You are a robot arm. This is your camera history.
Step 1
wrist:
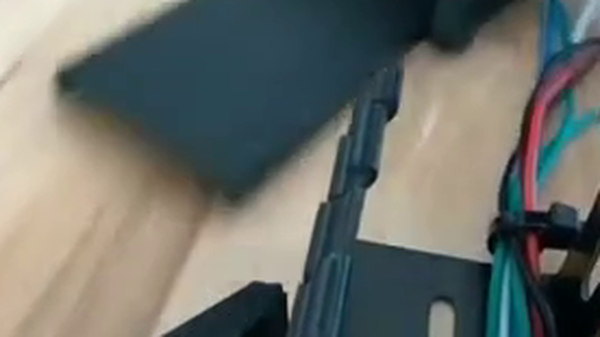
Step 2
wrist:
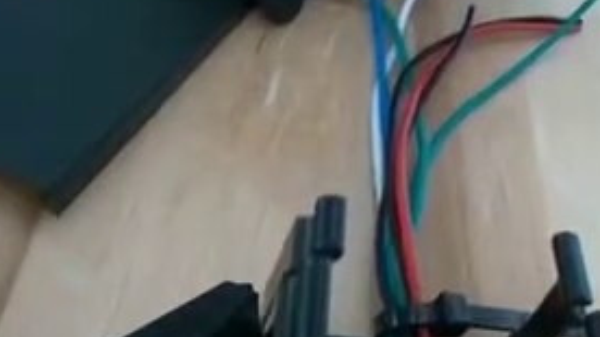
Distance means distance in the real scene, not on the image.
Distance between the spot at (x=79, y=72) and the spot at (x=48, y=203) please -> 3.4 centimetres.
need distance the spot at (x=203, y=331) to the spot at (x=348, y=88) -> 11.3 centimetres.
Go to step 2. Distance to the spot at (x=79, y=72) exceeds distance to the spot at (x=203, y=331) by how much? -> 8.3 centimetres.
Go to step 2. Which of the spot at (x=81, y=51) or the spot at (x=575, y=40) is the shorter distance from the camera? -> The spot at (x=81, y=51).
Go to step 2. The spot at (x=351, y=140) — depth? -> 17.7 centimetres.
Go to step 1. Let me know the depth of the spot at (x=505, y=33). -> 20.5 centimetres.
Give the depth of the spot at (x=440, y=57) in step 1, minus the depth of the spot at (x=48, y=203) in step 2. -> 4.4 centimetres.
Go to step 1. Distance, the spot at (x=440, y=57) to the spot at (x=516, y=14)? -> 3.5 centimetres.
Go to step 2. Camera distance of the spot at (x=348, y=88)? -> 18.8 centimetres.
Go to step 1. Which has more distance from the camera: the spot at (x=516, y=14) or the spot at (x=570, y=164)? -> The spot at (x=516, y=14).
